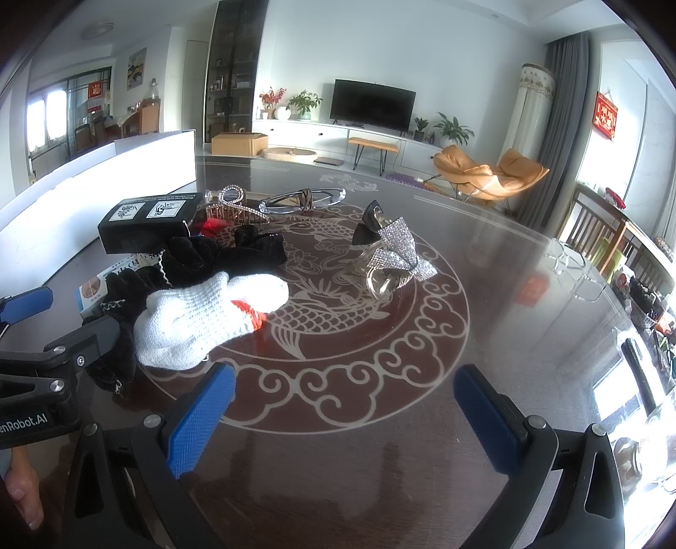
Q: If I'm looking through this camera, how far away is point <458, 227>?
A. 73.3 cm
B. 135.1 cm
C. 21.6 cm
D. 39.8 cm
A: D. 39.8 cm
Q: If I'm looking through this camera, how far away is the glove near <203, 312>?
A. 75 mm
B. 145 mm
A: B. 145 mm
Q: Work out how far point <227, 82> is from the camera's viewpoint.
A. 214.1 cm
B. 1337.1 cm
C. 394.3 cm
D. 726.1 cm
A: A. 214.1 cm
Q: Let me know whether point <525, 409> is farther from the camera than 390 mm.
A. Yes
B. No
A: B. No
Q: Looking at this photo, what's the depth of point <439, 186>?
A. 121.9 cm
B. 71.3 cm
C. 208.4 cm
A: C. 208.4 cm
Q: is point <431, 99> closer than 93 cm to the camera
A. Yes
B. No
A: B. No
